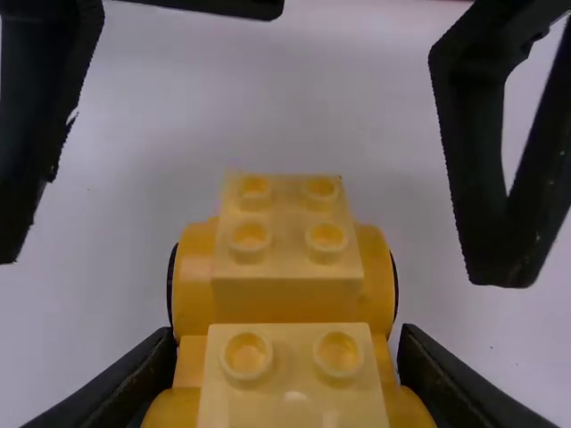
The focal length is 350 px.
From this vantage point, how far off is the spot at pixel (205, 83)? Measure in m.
0.216 m.
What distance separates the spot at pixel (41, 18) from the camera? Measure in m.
0.083 m.
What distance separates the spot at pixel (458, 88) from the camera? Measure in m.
0.098 m.
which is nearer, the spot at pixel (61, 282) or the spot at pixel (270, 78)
The spot at pixel (61, 282).
